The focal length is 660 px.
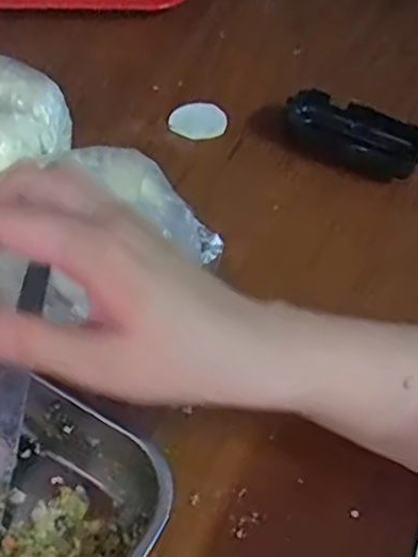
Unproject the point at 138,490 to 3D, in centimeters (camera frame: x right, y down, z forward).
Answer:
(-3.6, 11.0, 34.0)

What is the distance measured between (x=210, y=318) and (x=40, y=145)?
0.864ft

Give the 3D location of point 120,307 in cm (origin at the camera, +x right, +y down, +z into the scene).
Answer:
(-3.5, 1.2, 26.0)

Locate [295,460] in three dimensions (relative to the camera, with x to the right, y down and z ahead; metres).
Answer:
(0.047, 0.100, 0.370)

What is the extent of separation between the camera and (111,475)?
0.35 m

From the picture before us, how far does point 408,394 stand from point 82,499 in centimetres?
17.1

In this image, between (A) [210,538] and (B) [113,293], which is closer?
(B) [113,293]

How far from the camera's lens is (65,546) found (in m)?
0.32

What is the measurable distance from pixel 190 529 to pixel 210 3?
54.8cm

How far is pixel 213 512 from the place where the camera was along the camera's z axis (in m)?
0.35

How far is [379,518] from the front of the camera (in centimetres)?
35.7

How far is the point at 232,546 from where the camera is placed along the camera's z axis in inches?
13.35

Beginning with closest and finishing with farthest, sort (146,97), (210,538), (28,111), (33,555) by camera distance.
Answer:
1. (33,555)
2. (210,538)
3. (28,111)
4. (146,97)

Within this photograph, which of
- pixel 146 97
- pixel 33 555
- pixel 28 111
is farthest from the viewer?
pixel 146 97

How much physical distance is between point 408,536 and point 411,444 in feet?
0.17

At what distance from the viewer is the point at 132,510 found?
33.6 cm

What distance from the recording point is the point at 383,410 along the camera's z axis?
32.4 centimetres

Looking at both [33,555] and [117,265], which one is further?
[33,555]

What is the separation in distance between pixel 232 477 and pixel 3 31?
0.46 metres

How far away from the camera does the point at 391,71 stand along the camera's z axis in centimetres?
72.6

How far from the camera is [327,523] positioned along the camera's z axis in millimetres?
354

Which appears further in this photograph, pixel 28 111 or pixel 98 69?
pixel 98 69

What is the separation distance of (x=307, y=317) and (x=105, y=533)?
0.479 feet
